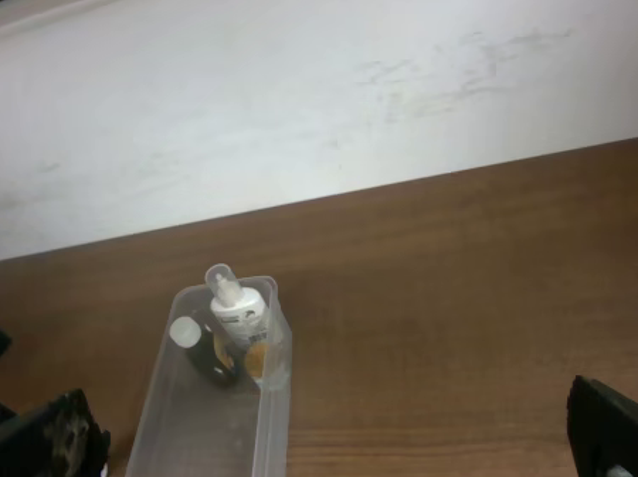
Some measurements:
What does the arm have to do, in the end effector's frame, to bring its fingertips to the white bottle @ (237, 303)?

8.6 centimetres to the left; 20.8 centimetres down; 37.8 centimetres forward

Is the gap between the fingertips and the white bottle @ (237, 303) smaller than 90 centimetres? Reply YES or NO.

YES

